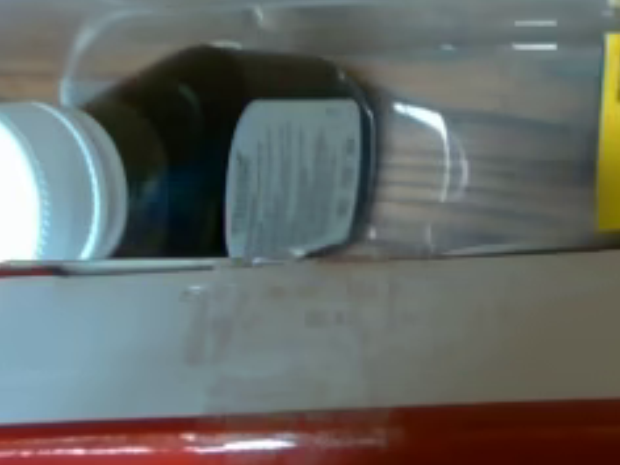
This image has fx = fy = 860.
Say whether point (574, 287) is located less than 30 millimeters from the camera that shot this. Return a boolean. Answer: false
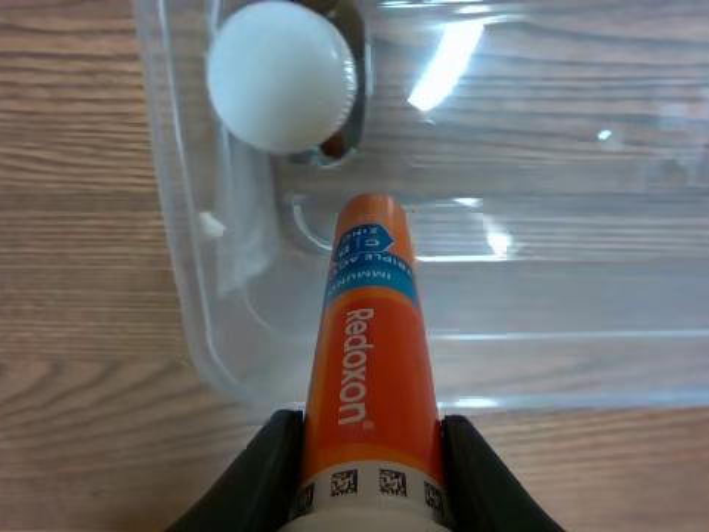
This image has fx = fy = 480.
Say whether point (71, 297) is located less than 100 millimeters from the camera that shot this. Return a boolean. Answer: false
